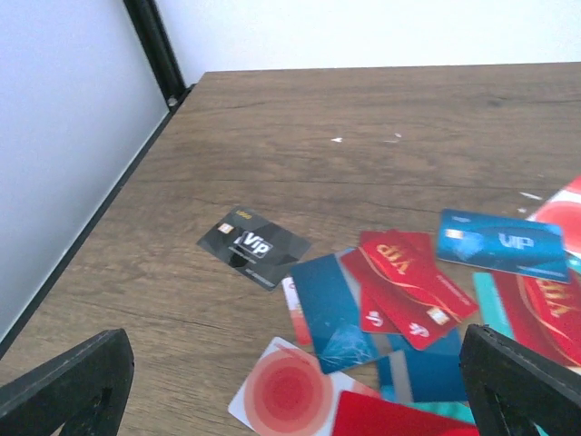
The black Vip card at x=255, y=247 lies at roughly 29 centimeters from the camera.
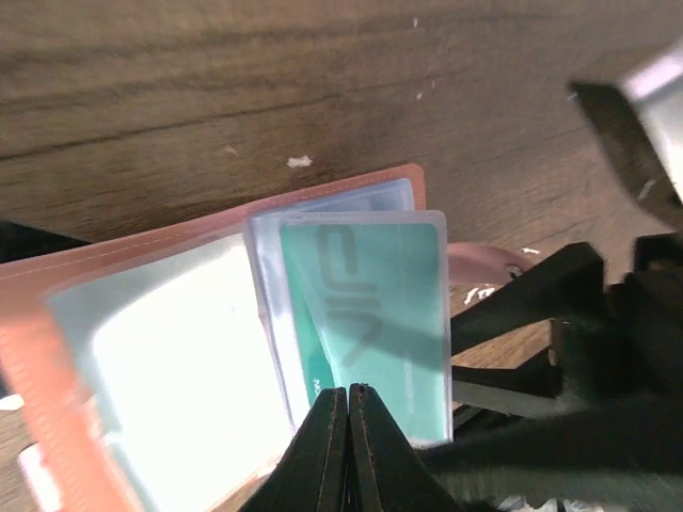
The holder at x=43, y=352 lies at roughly 12 centimeters from the camera.
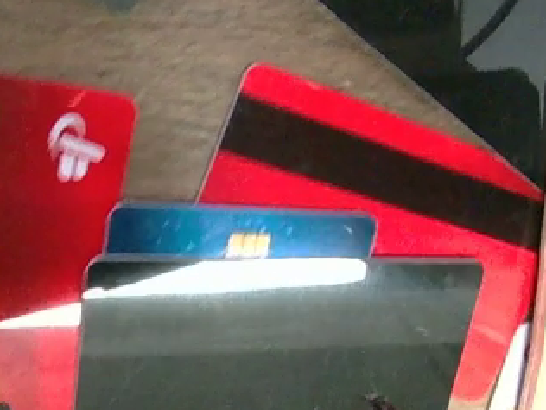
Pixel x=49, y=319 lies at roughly 12 centimeters from the camera.
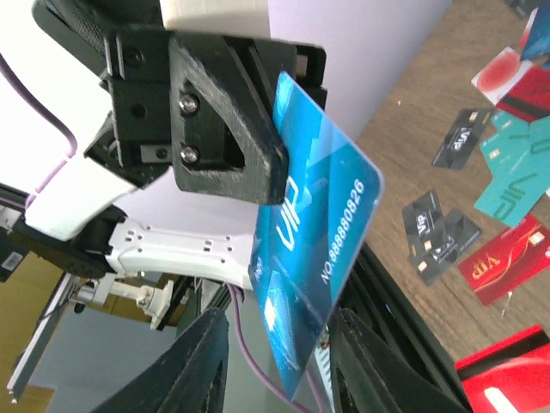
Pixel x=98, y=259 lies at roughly 43 centimeters from the camera.
